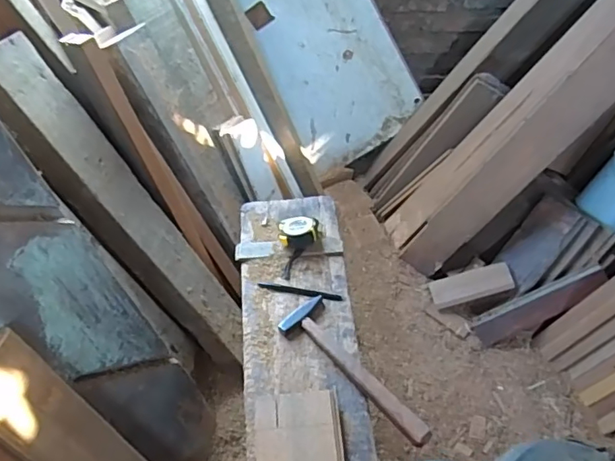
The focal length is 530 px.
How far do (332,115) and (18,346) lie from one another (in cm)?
117.0

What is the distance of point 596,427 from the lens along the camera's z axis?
54.12 inches

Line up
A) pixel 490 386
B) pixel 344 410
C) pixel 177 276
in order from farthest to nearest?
1. pixel 490 386
2. pixel 177 276
3. pixel 344 410

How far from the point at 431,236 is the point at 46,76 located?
3.483 feet

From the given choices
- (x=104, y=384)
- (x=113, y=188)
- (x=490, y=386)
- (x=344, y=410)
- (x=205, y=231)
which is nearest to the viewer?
(x=344, y=410)

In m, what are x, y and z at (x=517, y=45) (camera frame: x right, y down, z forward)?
(0.556, -0.492, 1.413)

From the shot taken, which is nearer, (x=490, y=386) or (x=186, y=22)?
(x=186, y=22)

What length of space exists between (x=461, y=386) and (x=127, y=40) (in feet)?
3.935

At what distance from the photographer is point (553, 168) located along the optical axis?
67.46 inches

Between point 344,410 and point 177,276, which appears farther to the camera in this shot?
point 177,276

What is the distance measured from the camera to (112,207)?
1.033m

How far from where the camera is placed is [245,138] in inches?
52.94

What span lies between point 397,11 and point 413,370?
3.422 ft

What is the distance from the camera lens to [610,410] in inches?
53.25

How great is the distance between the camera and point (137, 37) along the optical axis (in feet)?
3.761

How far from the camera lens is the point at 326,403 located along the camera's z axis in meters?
0.761

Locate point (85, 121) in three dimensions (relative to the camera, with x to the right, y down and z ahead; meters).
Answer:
(-0.430, -0.211, 1.017)

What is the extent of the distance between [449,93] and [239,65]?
612mm

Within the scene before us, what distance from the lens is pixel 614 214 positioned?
1.435m

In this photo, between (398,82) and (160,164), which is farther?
(398,82)

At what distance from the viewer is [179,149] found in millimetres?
1226

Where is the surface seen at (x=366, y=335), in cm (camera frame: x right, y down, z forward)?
(16.6, 29.7, 149.4)

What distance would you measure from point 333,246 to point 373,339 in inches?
23.90
